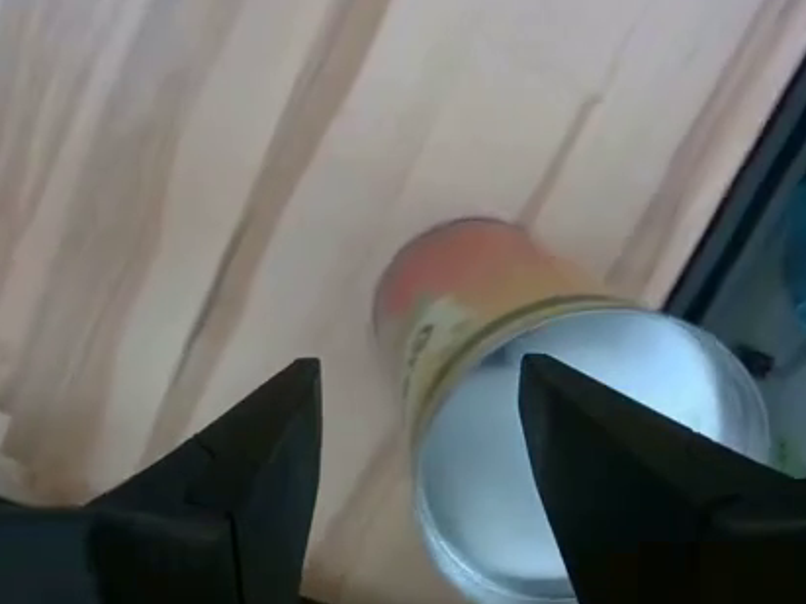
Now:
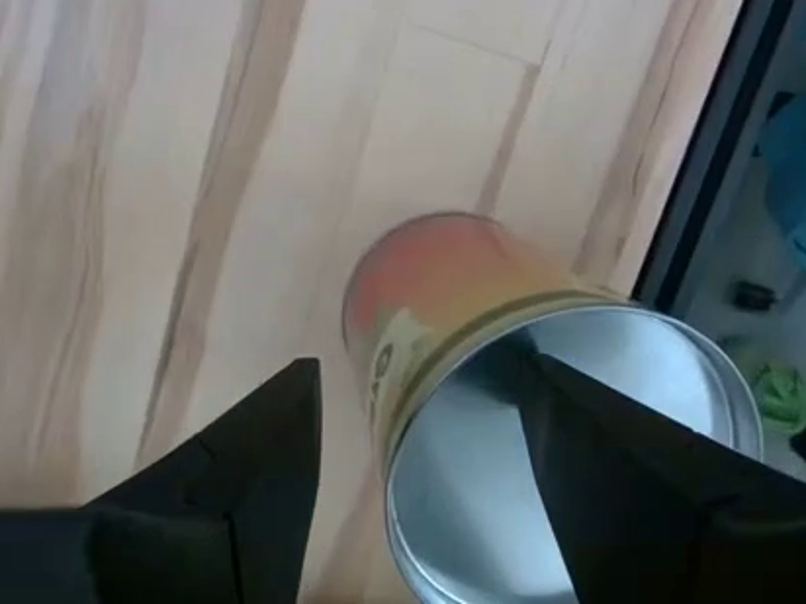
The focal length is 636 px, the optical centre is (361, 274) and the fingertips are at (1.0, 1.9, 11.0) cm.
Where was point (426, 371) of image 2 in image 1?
[463, 352]
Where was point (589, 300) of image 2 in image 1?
[620, 303]
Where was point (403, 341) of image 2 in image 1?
[445, 322]
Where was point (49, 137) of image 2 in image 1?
[131, 94]
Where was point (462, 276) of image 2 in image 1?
[508, 272]
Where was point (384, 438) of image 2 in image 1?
[417, 411]
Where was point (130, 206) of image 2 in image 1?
[194, 171]
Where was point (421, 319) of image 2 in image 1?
[462, 304]
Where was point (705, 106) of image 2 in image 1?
[743, 166]
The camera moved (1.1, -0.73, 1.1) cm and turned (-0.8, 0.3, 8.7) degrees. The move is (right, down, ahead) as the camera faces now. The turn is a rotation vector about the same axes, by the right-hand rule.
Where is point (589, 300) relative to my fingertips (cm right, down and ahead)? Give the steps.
Same point in image 1: (620, 303)
Lens distortion: small
Corrected for the turn = (620, 303) rotated by (0.8, -0.3, -8.7) degrees = (617, 255)
Shift in y = 255 - 300 = -45 px
Pixels from centre = 255 - 274 = -19 px
Depth = (focal length · move down - pixels from centre · move ahead) / shift = (636 · (-0.73) - (-19) · 1.1) / (-45) = (-464.28 - (-20.9)) / (-45) = -443.38 / (-45) = 9.9 cm
Right of the camera = (x - centre x) · depth / focal length = (589 - 361) · 9.9 / 636 = 3.5 cm
Down from the camera = (y - centre y) · depth / focal length = (300 - 274) · 9.9 / 636 = 0.4 cm
Offset = (right, down, depth) - fingertips = (3.5, 0.4, 9.9) - (1.0, 1.9, 11.0) = (2.5, -1.5, -1.1) cm
Between the fingers? maybe
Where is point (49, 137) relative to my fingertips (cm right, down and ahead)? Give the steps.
Same point in image 1: (131, 94)
Lens distortion: small
Corrected for the turn = (131, 94) rotated by (0.8, -0.3, -8.7) degrees = (101, 121)
Shift in x = 101 - 49 = 52 px
Pixels from centre = 101 - 361 = -260 px
Depth = (focal length · move right - pixels from centre · move ahead) / shift = (636 · 1.1 - (-260) · 1.1) / 52 = (699.6 - (-286)) / 52 = 985.6 / 52 = 19.0 cm
Right of the camera = (x - centre x) · depth / focal length = (49 - 361) · 19.0 / 636 = -9.3 cm
Down from the camera = (y - centre y) · depth / focal length = (137 - 274) · 19.0 / 636 = -4.1 cm
Offset = (right, down, depth) - fingertips = (-9.3, -4.1, 19.0) - (1.0, 1.9, 11.0) = (-10.3, -6.0, 8.0) cm
Between the fingers? no
